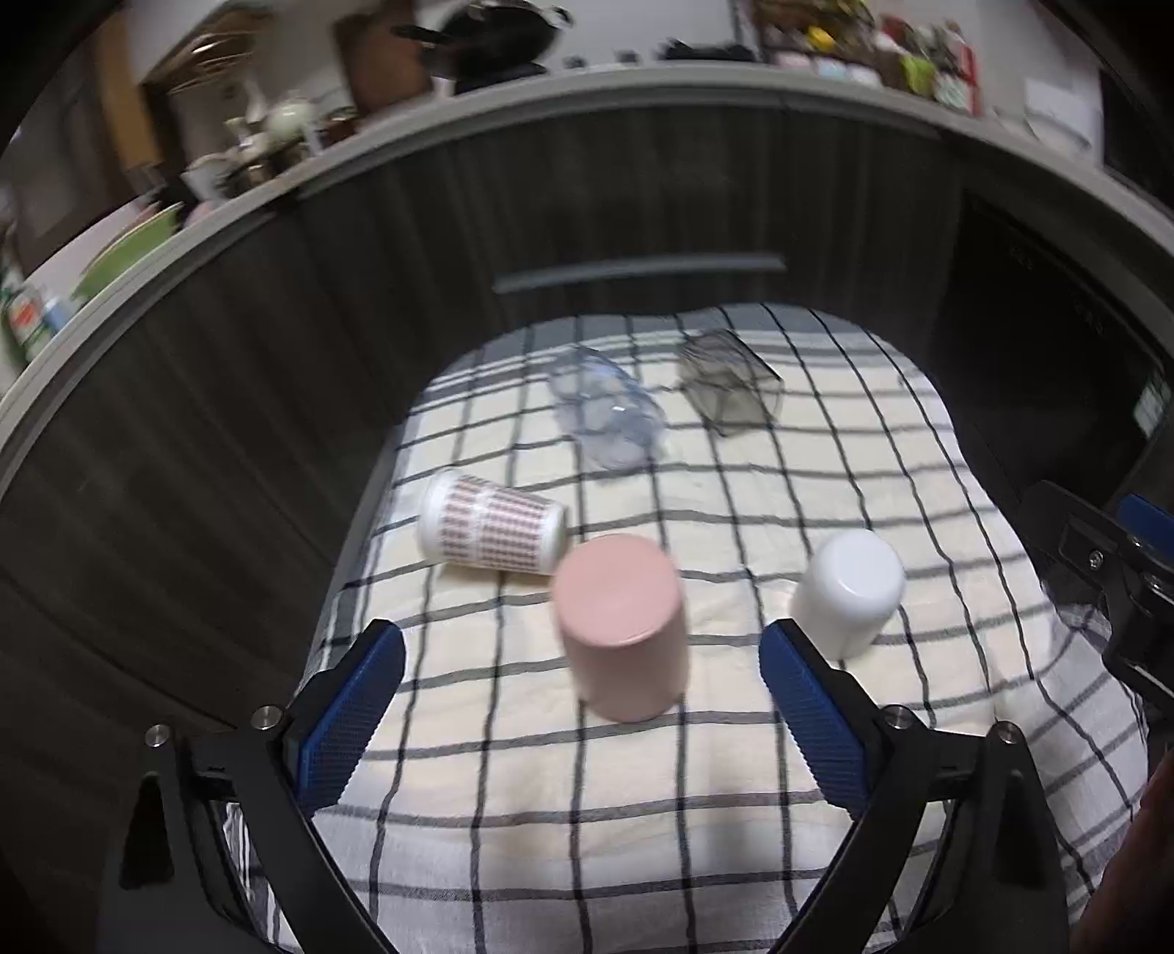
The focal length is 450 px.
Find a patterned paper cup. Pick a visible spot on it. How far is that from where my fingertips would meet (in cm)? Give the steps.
Where the fingertips would meet: pixel (580, 615), depth ≈ 13.1 cm
Patterned paper cup: pixel (491, 529), depth ≈ 29.0 cm
Ahead = object depth − fingertip depth = 29.0 − 13.1 = 15.9 cm
Right of the fingertips ≈ -5.8 cm
Down from the fingertips ≈ -1.4 cm
Straight-line distance = √(ahead² + right² + down²) = √(15.9² + (-5.8)² + (-1.4)²) = 17.0 cm
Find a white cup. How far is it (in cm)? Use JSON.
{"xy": [847, 593], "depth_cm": 21.0}
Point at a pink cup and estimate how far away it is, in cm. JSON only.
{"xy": [621, 624], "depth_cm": 17.9}
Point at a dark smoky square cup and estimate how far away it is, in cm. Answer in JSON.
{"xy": [726, 386], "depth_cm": 35.3}
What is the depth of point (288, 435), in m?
0.733
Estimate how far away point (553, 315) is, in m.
0.888
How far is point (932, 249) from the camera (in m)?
0.634
